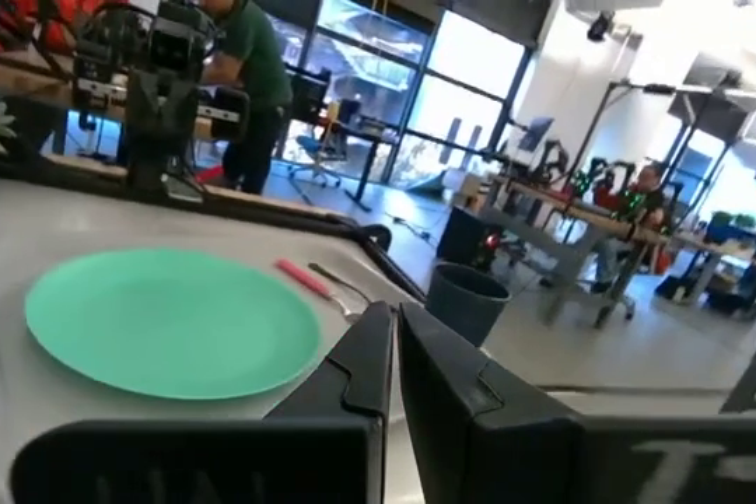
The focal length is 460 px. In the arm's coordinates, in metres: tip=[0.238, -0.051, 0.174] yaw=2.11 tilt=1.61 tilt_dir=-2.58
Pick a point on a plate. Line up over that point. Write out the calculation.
Plate: pixel (174, 322)
Spot straight below the gripper: below the image
Error right in the image ~ -0.126 m
Error up in the image ~ 0.269 m
Image right, in the arm's axes = (cos(yaw), sin(yaw)) = (cos(2.11), sin(2.11)) = (-0.513, 0.858)
Image up, in the arm's axes = (-sin(yaw), cos(yaw)) = (-0.858, -0.513)
Move = error right * image right + error up * image up = -0.126 * (-0.513, 0.858) + 0.269 * (-0.858, -0.513) = (-0.166, -0.246) m
Goal = tip + move = (0.238, -0.051) + (-0.166, -0.246) = (0.072, -0.297) m
Length of the move = sqrt((-0.166)**2 + (-0.246)**2) = 0.297 m
Already lined up (within 0.02 m)? 0.297 >= 0.02, so no
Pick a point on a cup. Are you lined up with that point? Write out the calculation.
Cup: pixel (468, 301)
Spot straight below the gripper: below the image
Error right in the image ~ 0.121 m
Error up in the image ~ 0.284 m
Image right, in the arm's axes = (cos(yaw), sin(yaw)) = (cos(2.11), sin(2.11)) = (-0.513, 0.858)
Image up, in the arm's axes = (-sin(yaw), cos(yaw)) = (-0.858, -0.513)
Move = error right * image right + error up * image up = 0.121 * (-0.513, 0.858) + 0.284 * (-0.858, -0.513) = (-0.306, -0.042) m
Goal = tip + move = (0.238, -0.051) + (-0.306, -0.042) = (-0.068, -0.093) m
Length of the move = sqrt((-0.306)**2 + (-0.042)**2) = 0.309 m
Lined up (within 0.02 m)? 0.309 >= 0.02, so no
